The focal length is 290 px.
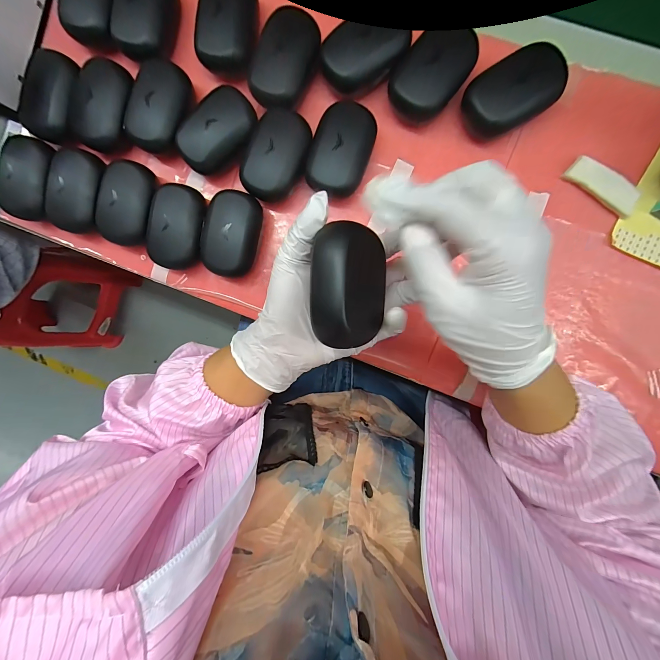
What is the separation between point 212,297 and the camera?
33.8cm

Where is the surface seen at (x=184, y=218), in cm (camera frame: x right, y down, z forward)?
(-15.0, -11.5, 30.3)

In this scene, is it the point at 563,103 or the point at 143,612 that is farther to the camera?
the point at 563,103

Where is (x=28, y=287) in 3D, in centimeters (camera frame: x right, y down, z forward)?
(-81.7, -11.4, 79.3)

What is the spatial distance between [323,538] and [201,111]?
37.4cm

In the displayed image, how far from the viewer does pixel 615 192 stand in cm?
27.5

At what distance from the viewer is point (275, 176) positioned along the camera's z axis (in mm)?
288

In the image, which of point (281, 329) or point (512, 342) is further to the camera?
point (281, 329)

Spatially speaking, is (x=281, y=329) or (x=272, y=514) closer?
(x=272, y=514)

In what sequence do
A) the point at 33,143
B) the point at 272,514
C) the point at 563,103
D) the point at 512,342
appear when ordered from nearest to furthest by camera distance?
the point at 512,342, the point at 272,514, the point at 563,103, the point at 33,143

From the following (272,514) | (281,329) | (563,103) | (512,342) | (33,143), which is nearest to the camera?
(512,342)

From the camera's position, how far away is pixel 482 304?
5.93 inches

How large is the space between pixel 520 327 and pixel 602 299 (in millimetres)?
222

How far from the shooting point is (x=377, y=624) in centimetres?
15.0

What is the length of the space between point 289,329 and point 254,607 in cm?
15.4

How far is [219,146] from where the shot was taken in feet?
0.953

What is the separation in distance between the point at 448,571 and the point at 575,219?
1.057 ft

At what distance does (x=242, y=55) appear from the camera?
11.20 inches

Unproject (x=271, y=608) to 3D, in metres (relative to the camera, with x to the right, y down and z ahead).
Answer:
(-0.028, 0.134, 0.141)

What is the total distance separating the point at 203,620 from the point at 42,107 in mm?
469

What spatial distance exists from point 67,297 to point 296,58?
4.535 ft

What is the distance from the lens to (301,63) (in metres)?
0.279

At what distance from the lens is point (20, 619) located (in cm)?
11.4
